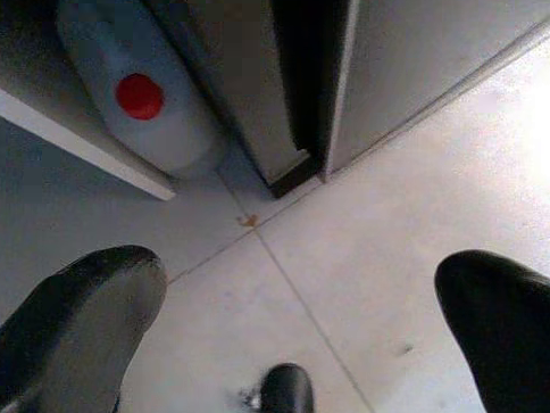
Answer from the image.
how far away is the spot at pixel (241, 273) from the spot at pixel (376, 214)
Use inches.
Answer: 8.1 inches
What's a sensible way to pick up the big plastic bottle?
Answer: Keep it upright and grip it firmly around the body, since it may be heavy if it has liquid in it.
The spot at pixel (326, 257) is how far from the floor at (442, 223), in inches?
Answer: 6.4 inches
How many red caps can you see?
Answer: Just one.
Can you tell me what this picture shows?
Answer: It looks down past dark gripper fingers at a pale tiled floor, with a large red-capped plastic container beside grey panels and a small orange-brown bit of debris near a tile joint.
